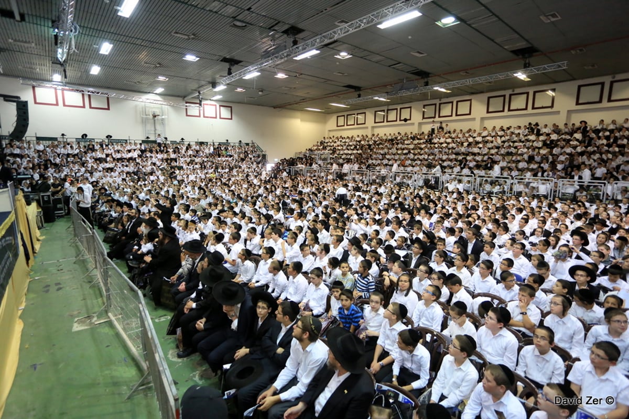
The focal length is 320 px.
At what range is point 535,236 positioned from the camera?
6.91 metres

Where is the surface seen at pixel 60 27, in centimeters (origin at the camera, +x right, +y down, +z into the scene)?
(-706, -505, 888)

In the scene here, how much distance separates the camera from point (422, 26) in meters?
9.96

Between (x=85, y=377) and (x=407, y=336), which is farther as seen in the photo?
(x=85, y=377)

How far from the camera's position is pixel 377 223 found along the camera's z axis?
800 centimetres

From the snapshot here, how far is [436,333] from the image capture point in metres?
3.31

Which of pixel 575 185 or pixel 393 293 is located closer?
pixel 393 293

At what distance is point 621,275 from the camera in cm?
460

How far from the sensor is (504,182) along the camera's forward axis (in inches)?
561

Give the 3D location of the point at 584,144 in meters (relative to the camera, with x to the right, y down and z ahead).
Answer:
(12.89, -3.09, 15.30)

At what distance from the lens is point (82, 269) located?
7.32 meters

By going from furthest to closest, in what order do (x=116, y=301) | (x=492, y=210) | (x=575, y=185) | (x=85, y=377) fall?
(x=575, y=185) > (x=492, y=210) > (x=116, y=301) > (x=85, y=377)

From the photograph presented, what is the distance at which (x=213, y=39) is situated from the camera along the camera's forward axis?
1139cm

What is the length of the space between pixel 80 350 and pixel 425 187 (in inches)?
592

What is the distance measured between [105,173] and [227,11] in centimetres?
1290

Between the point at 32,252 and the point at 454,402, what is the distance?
9870mm

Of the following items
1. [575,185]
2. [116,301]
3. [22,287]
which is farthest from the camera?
[575,185]

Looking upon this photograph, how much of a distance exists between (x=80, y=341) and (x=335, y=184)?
515 inches

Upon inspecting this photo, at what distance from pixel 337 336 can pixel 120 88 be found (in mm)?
22448

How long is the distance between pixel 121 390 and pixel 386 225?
657 centimetres

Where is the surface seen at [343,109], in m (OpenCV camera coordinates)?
(2.58, -8.86, 28.42)

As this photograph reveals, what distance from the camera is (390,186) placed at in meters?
16.0

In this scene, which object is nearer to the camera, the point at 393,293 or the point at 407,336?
the point at 407,336
